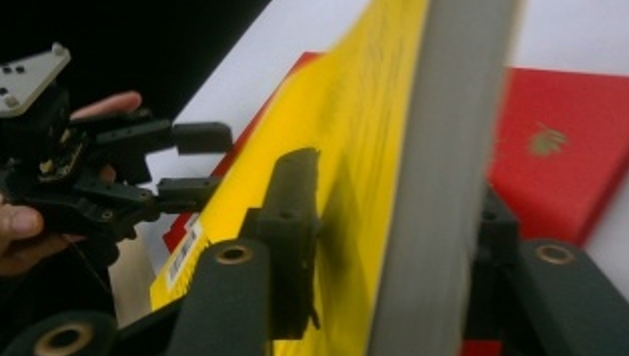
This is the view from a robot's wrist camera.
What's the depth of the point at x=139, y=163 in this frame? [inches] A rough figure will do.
The camera is 12in from the point at x=139, y=163.

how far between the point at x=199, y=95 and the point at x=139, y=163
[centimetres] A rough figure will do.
About 20cm, straight-line.

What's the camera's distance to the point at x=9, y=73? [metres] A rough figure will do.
I'd say 0.25m.

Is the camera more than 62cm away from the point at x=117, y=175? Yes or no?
No

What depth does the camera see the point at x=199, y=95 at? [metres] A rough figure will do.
Estimated at 0.49m.

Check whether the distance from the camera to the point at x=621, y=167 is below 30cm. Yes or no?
Yes

